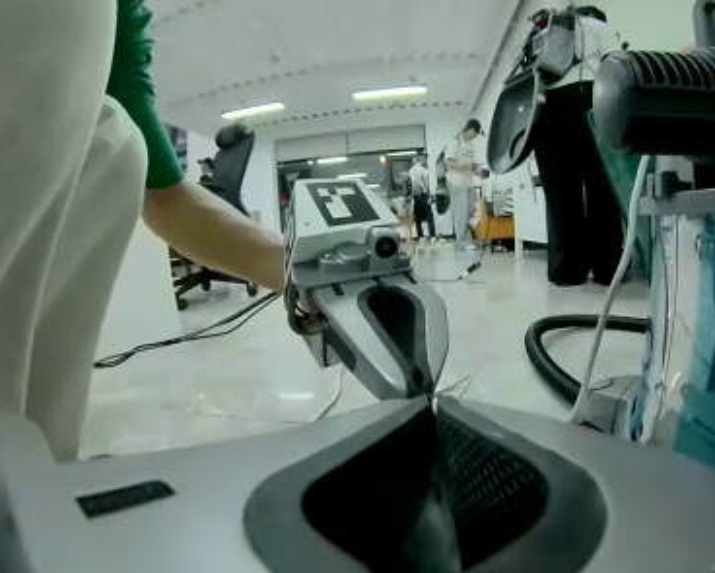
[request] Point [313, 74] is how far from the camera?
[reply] Maybe 3.9 meters.
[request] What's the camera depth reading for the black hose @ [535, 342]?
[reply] Roughly 0.5 meters.
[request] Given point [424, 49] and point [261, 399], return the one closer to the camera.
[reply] Point [261, 399] sits closer.
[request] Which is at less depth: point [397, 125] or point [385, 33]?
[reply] Point [385, 33] is the nearer one.
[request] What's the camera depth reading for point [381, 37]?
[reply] Its depth is about 3.0 meters.
